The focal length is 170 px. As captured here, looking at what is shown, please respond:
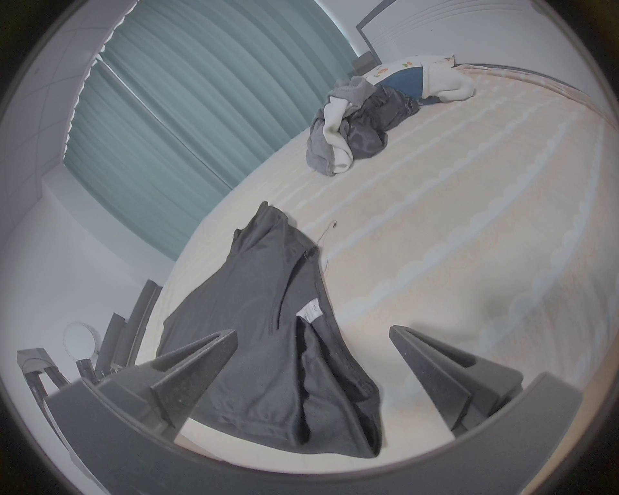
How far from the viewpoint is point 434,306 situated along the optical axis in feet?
0.338

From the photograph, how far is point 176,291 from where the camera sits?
23.03 inches

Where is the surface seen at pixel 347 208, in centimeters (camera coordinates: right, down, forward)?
(5.5, -5.6, 23.3)

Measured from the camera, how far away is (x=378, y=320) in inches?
4.91

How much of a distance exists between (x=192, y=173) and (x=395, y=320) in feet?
6.418

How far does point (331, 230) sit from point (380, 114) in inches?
12.32

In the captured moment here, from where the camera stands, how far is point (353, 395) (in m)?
0.095

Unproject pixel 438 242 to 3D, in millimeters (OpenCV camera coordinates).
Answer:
(116, -4, 127)

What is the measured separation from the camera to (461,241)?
113mm

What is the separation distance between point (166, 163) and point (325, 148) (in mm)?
1875

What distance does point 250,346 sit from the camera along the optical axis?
7.19 inches

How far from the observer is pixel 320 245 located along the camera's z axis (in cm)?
22.3

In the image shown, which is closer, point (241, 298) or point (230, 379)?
point (230, 379)

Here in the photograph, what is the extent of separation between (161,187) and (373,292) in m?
2.226

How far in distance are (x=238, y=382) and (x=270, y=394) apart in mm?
60

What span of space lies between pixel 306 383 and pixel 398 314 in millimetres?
98

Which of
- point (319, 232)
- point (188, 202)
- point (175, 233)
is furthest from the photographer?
point (175, 233)

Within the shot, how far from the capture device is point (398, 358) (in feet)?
0.321

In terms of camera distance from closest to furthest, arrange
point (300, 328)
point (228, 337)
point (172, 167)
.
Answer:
point (228, 337) → point (300, 328) → point (172, 167)

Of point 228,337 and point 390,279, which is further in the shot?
point 390,279

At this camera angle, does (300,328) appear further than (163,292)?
No

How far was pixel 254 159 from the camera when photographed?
1.424m

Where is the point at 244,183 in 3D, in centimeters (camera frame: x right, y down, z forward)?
(-42.6, -42.7, 102.6)
